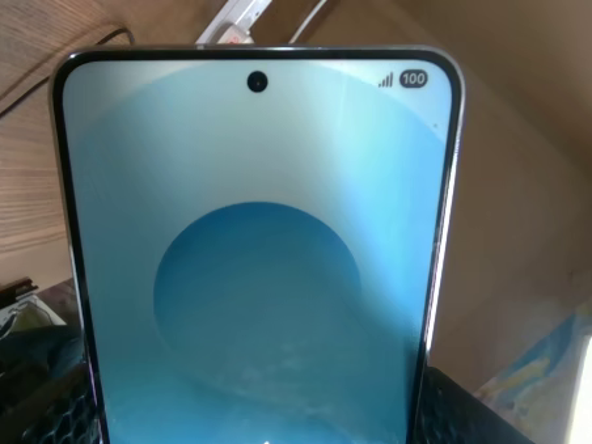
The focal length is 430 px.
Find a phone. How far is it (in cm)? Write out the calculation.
Pixel: (258, 159)
Endpoints: (72, 258), (442, 258)
Size in pixels = 442 - 72 = 370 px
Actual size ~ 7.0 cm
Depth = focal length * actual size / size in pixels = 430 * 7.0 / 370 = 8.1 cm
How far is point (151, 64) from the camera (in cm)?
7.1
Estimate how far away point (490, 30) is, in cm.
70.3
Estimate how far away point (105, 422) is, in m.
0.091
